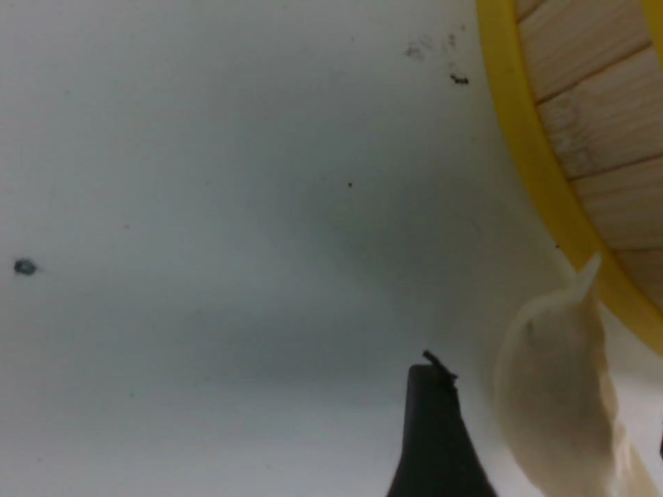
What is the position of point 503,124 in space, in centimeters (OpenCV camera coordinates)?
(4.0, -2.9, 14.6)

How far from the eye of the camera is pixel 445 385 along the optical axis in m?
0.11

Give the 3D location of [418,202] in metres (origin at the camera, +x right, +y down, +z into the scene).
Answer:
(0.020, -0.011, 0.143)

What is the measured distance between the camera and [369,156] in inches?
5.57

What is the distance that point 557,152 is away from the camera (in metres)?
0.13

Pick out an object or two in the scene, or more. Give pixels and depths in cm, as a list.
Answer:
- white table (150, 206): 12.9 cm
- cream dumpling (555, 406): 13.7 cm

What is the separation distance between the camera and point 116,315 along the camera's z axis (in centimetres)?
12.6

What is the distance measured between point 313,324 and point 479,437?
0.185 feet

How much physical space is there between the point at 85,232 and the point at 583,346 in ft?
0.34

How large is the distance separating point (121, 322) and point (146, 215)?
0.02 meters

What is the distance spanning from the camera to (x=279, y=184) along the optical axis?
136 mm

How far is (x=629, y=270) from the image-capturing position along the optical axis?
0.437 ft

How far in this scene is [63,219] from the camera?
12.4cm

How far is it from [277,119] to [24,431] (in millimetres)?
81

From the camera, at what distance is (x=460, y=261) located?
0.476 feet
